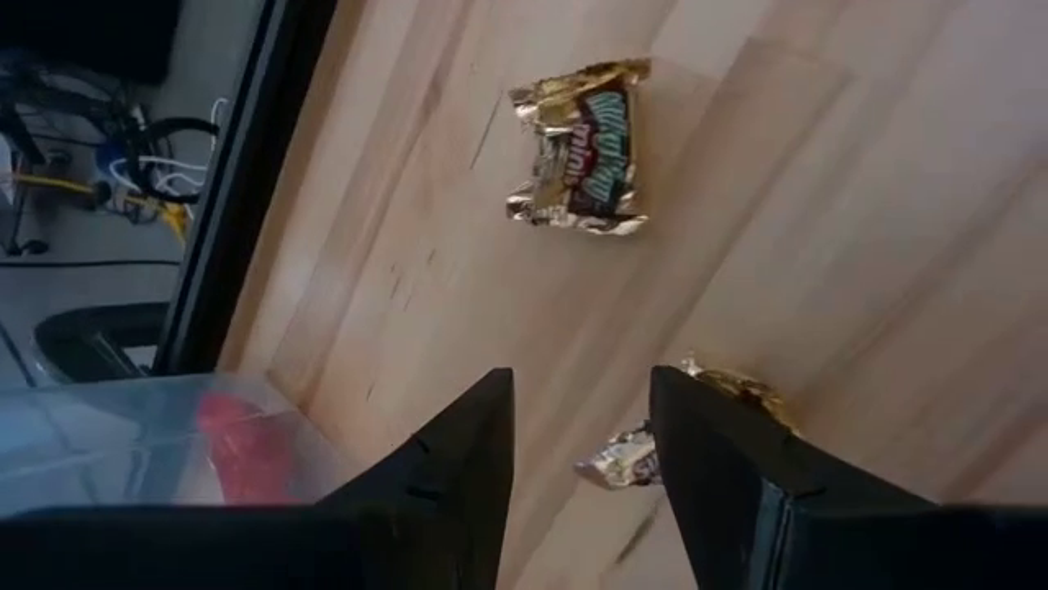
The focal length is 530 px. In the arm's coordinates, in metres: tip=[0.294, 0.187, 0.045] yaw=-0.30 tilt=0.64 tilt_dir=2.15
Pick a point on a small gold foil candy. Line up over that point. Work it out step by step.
Small gold foil candy: pixel (577, 107)
Going straight down, the gripper lands at: (645, 373)
Error right in the image ≈ -0.010 m
Error up in the image ≈ 0.069 m
Image right, in the arm's axes = (cos(yaw), sin(yaw)) = (cos(-0.30), sin(-0.30)) = (0.955, -0.296)
Image up, in the arm's axes = (-sin(yaw), cos(yaw)) = (0.296, 0.955)
Move = error right × image right + error up × image up = -0.010 × (0.955, -0.296) + 0.069 × (0.296, 0.955) = (0.011, 0.069) m
Target = tip + move = (0.294, 0.187) + (0.011, 0.069) = (0.305, 0.256) m
Distance to move = √(0.011² + 0.069²) = 0.070 m
Lined up before moving (within 0.02 m)? 0.070 ≥ 0.02, so no
